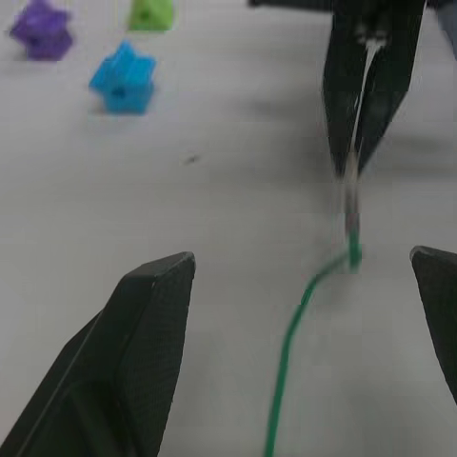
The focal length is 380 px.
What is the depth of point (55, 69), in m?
0.27
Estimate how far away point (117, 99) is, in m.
0.22
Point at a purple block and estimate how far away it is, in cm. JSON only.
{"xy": [40, 26], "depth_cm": 26.4}
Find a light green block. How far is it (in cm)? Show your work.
Pixel: (150, 14)
Edges: (130, 15), (173, 15)
Span in the image = 173 - 130 = 43 px
Actual span: about 3.3 cm
Depth = focal length * actual span / span in the image = 380 * 3.3 / 43 = 29.2 cm
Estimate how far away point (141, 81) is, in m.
0.21
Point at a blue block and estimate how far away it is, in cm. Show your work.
Pixel: (121, 80)
Edges: (108, 110), (142, 56)
Span in the image = sqrt((142 - 108)^2 + (110 - 56)^2) = 64 px
Actual span: about 3.7 cm
Depth = focal length * actual span / span in the image = 380 * 3.7 / 64 = 22.0 cm
